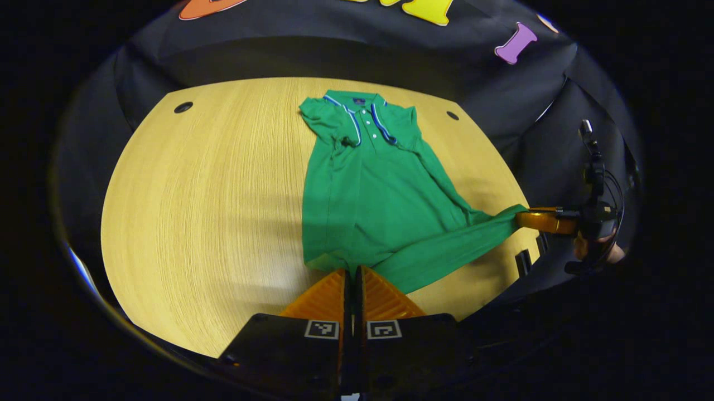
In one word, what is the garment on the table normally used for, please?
Wearing
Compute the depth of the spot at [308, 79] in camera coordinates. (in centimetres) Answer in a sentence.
Along the camera's viewing axis, the spot at [308, 79] is 34.9 centimetres out.
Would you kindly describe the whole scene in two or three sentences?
A green polo shirt with striped trim on its collar and sleeves lies on a light wooden table. An orange-tipped gripper is at the bottom of the view, and another orange gripper on the right holds a corner of the shirt's hem. Dark material surrounds the table, with parts of colourful shapes visible at the top.
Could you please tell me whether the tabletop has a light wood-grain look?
Yes, it does.
